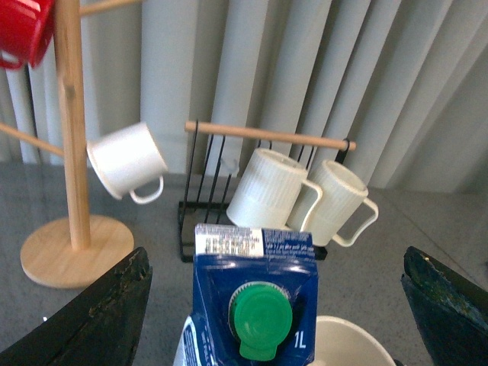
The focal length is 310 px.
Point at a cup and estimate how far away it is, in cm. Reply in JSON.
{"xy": [126, 159], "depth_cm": 32.1}
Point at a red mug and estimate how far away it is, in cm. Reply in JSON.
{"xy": [26, 19], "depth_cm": 22.7}
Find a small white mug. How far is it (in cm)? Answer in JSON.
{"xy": [273, 178], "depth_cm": 36.5}
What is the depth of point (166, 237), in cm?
44.8
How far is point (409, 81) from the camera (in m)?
0.588
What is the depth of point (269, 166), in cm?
36.5
